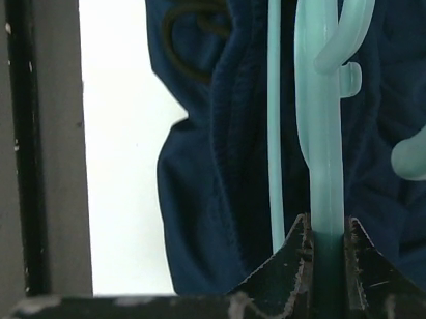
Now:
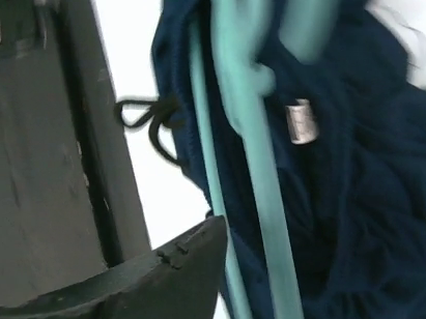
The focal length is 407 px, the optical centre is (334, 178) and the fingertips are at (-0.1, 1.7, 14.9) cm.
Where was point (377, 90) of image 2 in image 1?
[404, 42]
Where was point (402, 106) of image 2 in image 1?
out of view
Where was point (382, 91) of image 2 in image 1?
[411, 47]
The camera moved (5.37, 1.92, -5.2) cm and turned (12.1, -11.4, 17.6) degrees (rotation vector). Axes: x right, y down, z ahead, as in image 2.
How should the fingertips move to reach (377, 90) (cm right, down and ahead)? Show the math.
Same point in image 1: (404, 42)
Lens distortion: small
With the camera's turn undone = (404, 42) rotated by (-12.1, 11.4, -17.6) degrees = (452, 101)
Shift in x = 452 − 377 = 75 px
Pixels from centre = 452 − 334 = 118 px
Depth = (focal length × move right − pixels from centre × move ahead) / shift = (407 × 5.37 − 118 × (-5.2)) / 75 = (2185.59 − (-613.6)) / 75 = 2799.19 / 75 = 37.3 cm
Right of the camera = (x − centre x) × depth / focal length = (377 − 334) × 37.3 / 407 = 3.9 cm
Down from the camera = (y − centre y) × depth / focal length = (90 − 178) × 37.3 / 407 = -8.1 cm
From the fingertips = (right, down, depth) − fingertips = (3.9, -8.1, 37.3) − (-0.1, 1.7, 14.9) = (4.0, -9.8, 22.4) cm
Between the fingers? no
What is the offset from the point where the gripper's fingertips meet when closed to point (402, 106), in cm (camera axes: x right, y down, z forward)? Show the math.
Same point in image 1: out of view, so can't triangulate
Depth ≈ 34.7 cm
Right of the camera = (x − centre x) × depth / focal length = (402 − 334) × 34.7 / 407 = 5.8 cm
Down from the camera = (y − centre y) × depth / focal length = (106 − 178) × 34.7 / 407 = -6.1 cm
From the fingertips = (right, down, depth) − fingertips = (5.8, -6.1, 34.7) − (-0.1, 1.7, 14.9) = (5.9, -7.8, 19.8) cm
Between the fingers? no
